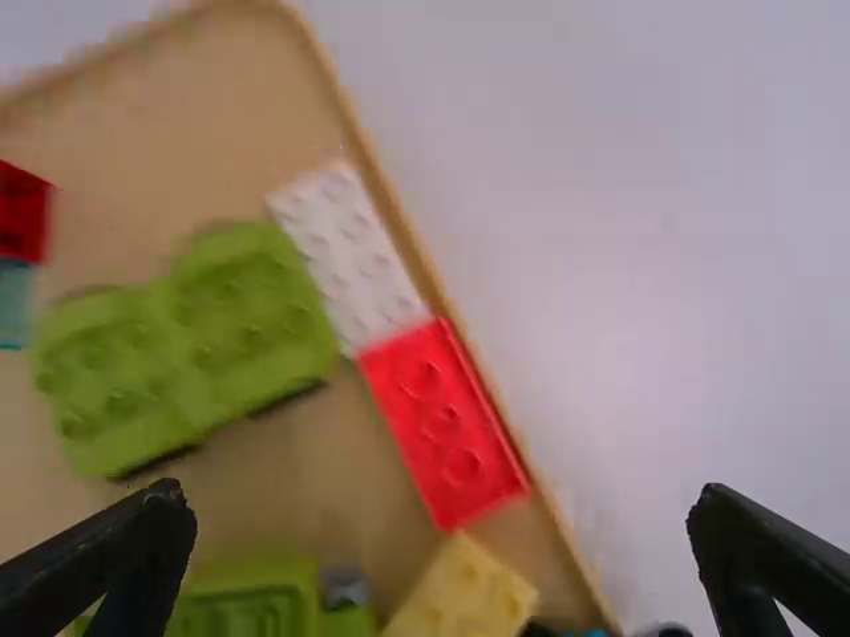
- the block at (458, 454) longest visible dimension (cm): 6.4
